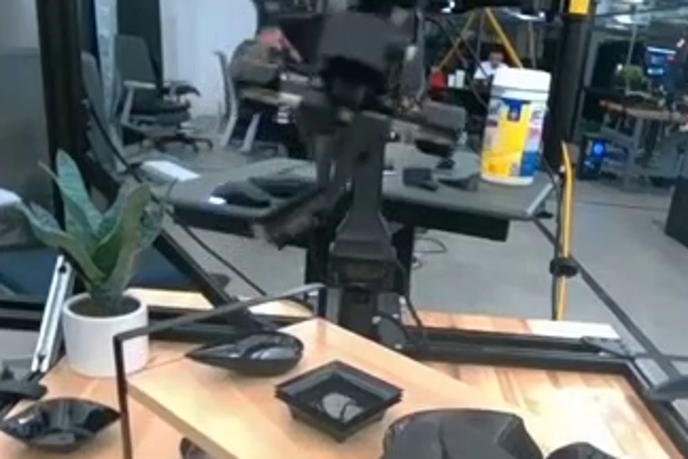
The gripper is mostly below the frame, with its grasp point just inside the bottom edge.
Suppose you drive the end effector forward by 20 centimetres. Would you still come up short of the square black plate at (334, 398)? Reply YES or NO. -> YES
Estimate the left/right move needed to align the gripper with the square black plate at (334, 398). Measure in cm. Just the number. Count right as positive. -> -3.8
